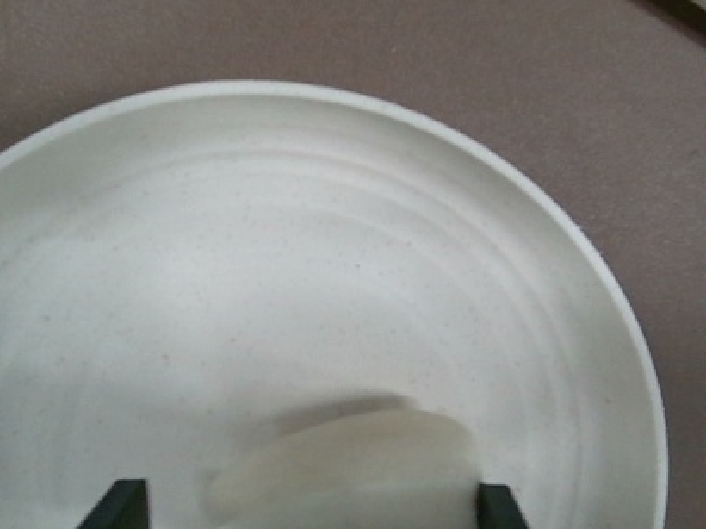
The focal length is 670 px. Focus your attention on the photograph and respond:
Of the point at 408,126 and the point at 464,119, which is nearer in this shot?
the point at 408,126

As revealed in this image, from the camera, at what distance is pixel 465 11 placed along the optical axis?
0.167 m

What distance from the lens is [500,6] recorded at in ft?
0.550

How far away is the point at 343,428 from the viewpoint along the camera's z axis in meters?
0.163

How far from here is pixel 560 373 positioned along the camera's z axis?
0.173m

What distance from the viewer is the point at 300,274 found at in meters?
0.169

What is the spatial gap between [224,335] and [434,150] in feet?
0.229

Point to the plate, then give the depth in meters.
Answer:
(226, 254), 0.166 meters

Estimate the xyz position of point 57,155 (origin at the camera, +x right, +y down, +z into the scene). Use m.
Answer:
(-0.062, -0.023, 0.140)

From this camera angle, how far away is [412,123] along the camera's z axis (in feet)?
0.469

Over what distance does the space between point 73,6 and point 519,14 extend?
0.356 ft

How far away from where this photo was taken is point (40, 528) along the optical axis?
0.564 ft

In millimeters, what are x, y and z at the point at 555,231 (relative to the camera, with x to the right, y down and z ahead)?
(46, -7, 153)

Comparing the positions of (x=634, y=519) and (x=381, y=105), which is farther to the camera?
(x=634, y=519)

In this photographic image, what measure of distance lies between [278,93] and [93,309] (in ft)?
0.235

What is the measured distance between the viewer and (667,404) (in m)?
0.189

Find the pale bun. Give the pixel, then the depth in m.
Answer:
[338,497], 0.140 m

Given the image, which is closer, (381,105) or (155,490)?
(381,105)

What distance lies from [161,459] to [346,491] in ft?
0.197
